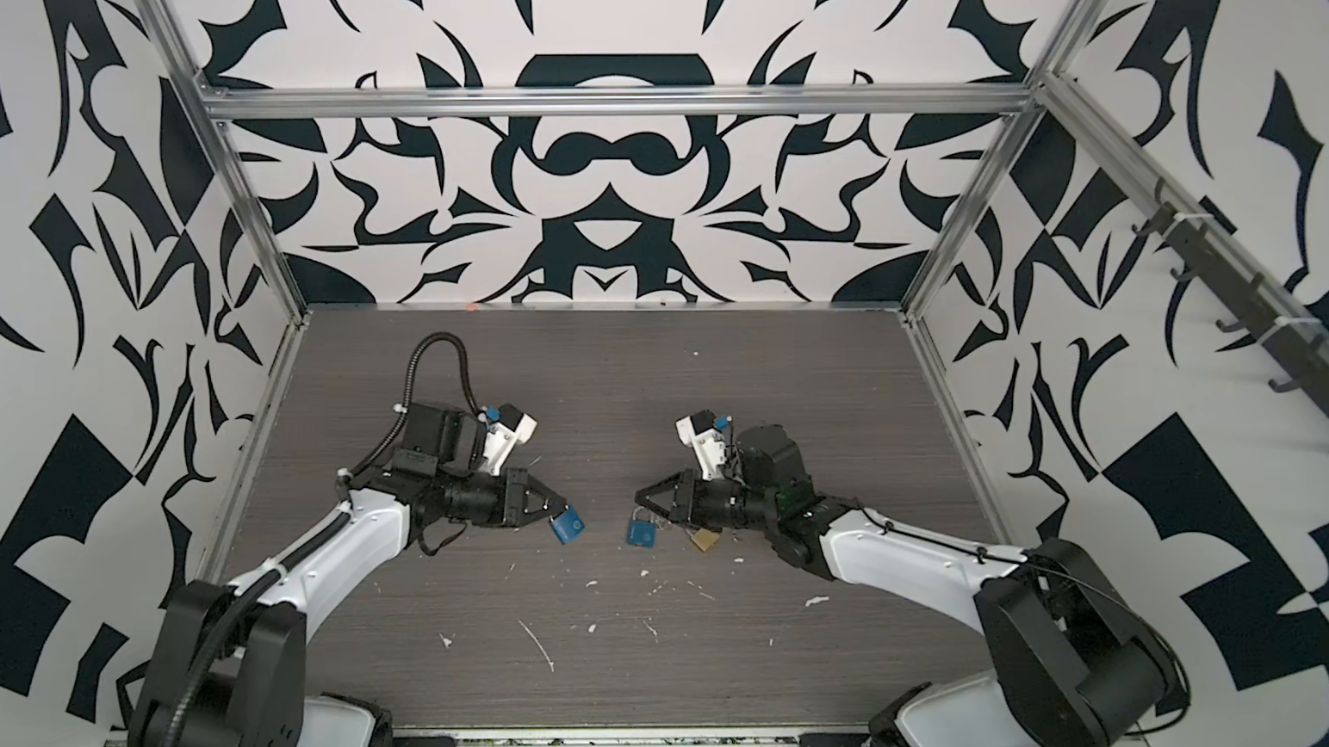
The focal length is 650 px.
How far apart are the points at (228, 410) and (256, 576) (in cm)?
66.4
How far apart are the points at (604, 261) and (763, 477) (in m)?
0.61
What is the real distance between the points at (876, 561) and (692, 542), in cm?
36.6
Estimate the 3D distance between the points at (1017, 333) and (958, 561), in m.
0.65
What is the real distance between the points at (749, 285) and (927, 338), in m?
0.36
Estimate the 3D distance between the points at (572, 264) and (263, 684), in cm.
91.2
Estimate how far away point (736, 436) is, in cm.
73.2
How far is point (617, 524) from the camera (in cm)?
95.7
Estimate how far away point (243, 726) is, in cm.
42.4
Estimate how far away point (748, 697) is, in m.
0.81
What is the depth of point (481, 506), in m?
0.75
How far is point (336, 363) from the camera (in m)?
1.21
